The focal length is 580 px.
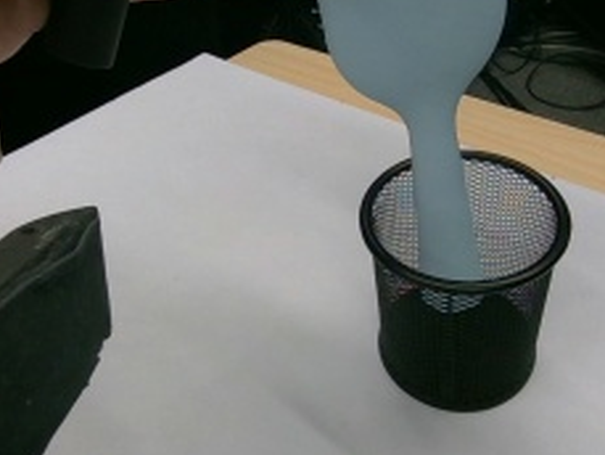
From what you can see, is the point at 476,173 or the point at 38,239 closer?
the point at 38,239

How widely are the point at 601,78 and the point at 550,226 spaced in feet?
5.565

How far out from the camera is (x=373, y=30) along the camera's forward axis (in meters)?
0.203

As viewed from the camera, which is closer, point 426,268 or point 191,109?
point 426,268

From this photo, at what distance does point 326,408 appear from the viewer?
300 mm

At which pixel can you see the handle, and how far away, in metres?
(439, 194), 0.247 metres

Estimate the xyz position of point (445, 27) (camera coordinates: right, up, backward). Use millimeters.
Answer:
(51, 71, -200)

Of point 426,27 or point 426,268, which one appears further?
point 426,268

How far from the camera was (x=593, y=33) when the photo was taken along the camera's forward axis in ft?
5.365

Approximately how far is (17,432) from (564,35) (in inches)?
83.64

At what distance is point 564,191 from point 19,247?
38.9 centimetres

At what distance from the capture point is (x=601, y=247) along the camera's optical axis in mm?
352

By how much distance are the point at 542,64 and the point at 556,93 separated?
0.607ft

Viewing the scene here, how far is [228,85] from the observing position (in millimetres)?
570

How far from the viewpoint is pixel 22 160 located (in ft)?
1.676

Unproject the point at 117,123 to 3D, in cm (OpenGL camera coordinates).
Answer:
(-17.4, 9.9, -54.2)

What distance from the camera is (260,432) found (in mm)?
295

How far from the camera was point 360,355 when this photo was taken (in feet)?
1.048
